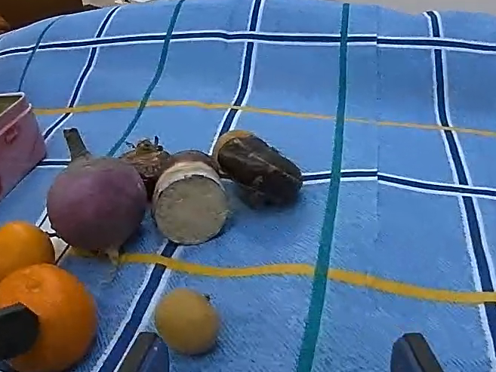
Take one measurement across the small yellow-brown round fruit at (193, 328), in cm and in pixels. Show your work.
Actual size ≈ 2.7 cm
Edge pixels: (165, 295), (211, 349)
Size in pixels = √((211 - 165)² + (349 - 295)²) = 71 px
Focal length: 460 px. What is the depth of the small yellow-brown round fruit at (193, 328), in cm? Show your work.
Distance from the camera = focal length × actual size / size in pixels = 460 × 2.7 / 71 = 17.5 cm
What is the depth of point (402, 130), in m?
0.30
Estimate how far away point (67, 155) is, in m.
0.31
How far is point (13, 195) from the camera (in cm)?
27.6
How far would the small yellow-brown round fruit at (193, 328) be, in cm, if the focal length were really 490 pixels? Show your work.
Distance from the camera = focal length × actual size / size in pixels = 490 × 2.7 / 71 = 18.6 cm
